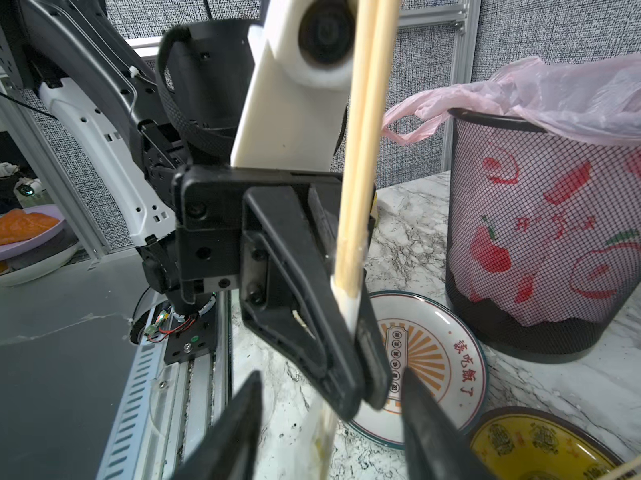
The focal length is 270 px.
Tell me the end-effector-frame translation to the yellow dish at x=535, y=441. Measure in centimetres. Round it. Roughly 20 centimeters right, 20 centimeters down and 9 centimeters forward.
